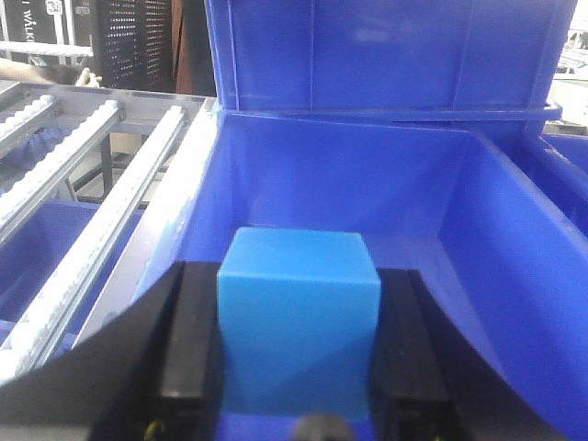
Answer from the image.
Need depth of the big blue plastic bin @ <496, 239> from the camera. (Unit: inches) 20.2 inches
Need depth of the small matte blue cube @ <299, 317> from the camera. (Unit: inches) 3.8 inches
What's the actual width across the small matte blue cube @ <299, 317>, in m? 0.033 metres
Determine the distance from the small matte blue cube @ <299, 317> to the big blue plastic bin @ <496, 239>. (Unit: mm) 478 millimetres
